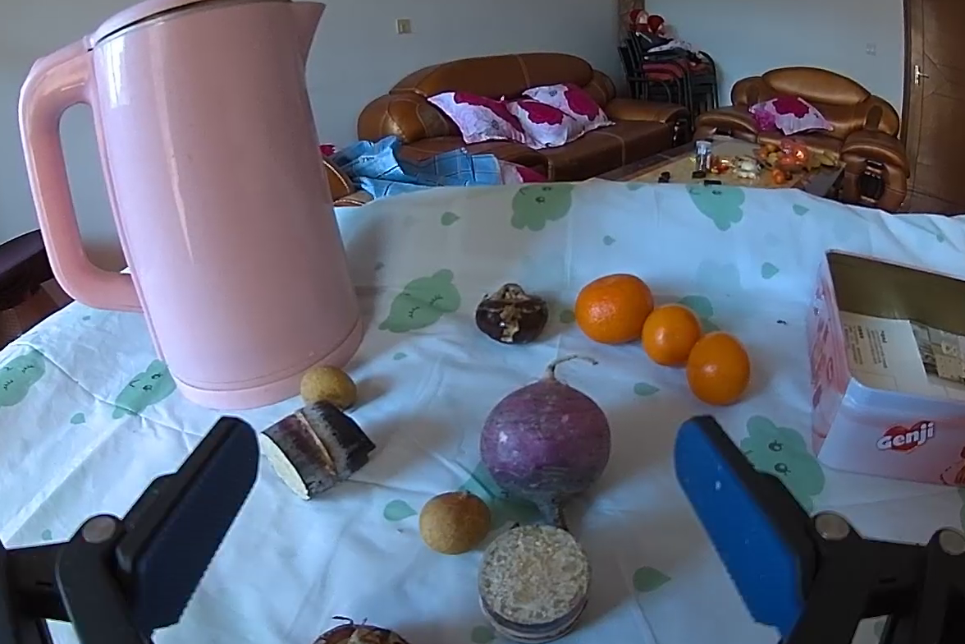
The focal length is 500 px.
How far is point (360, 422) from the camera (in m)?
0.249
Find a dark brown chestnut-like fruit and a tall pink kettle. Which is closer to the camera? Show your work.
Dark brown chestnut-like fruit: pixel (513, 317), depth ≈ 29.2 cm
Tall pink kettle: pixel (194, 80), depth ≈ 20.2 cm
Compare the depths: 20.2 < 29.2
Answer: tall pink kettle
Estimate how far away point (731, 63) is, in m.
3.549
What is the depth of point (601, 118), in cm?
298.8
